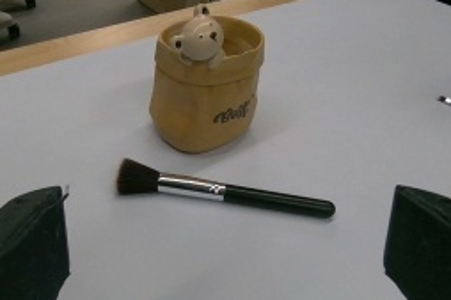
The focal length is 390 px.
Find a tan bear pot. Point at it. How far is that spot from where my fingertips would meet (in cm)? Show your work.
Where the fingertips would meet: pixel (219, 208), depth ≈ 11.4 cm
Tan bear pot: pixel (206, 84), depth ≈ 25.8 cm
Forward = object depth - fingertip depth = 25.8 - 11.4 = 14.4 cm
Right of the fingertips ≈ 0.4 cm
Down from the fingertips ≈ -7.3 cm
Total distance = √(forward² + right² + down²) = √(14.4² + 0.4² + (-7.3)²) = 16.1 cm
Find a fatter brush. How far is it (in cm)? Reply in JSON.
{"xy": [222, 189], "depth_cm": 26.1}
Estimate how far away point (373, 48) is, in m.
0.437
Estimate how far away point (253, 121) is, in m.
0.333
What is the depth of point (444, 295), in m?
0.076
